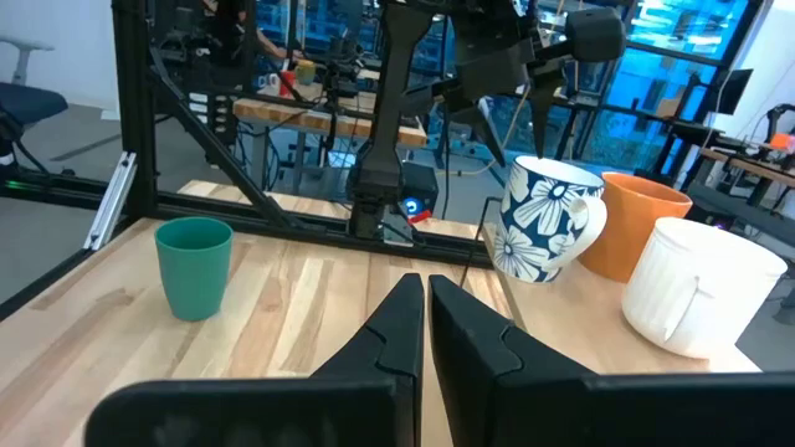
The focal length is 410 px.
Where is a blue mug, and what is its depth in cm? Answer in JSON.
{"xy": [553, 212], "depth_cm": 36.1}
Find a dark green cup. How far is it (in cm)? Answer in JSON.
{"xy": [191, 237], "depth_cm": 47.1}
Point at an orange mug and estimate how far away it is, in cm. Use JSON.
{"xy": [641, 200], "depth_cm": 38.5}
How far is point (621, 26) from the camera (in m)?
0.301
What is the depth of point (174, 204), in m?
0.674
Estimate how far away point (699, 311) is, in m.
0.283
